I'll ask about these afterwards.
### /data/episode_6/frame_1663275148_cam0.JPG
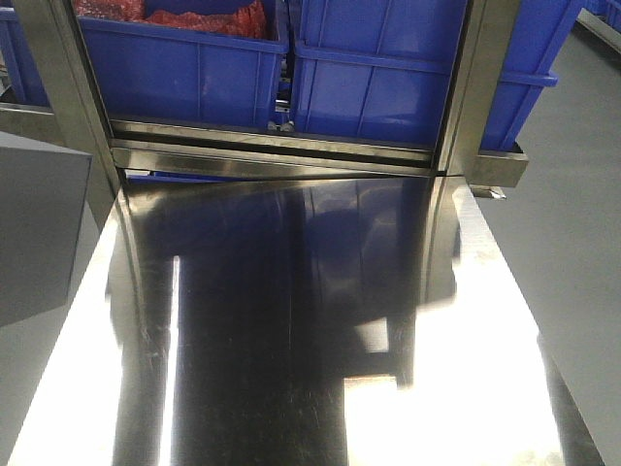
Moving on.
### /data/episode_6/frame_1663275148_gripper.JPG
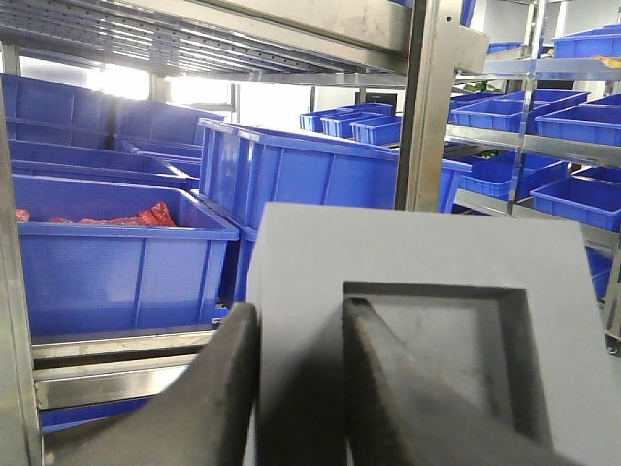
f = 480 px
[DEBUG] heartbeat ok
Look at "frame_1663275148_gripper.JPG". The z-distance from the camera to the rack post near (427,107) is 30.2 inches.
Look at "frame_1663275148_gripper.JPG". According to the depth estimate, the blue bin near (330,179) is 33.0 inches from the camera.
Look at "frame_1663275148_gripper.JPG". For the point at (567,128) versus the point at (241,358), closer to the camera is the point at (241,358).
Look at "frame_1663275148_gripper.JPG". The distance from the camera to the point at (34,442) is 23.6 inches.
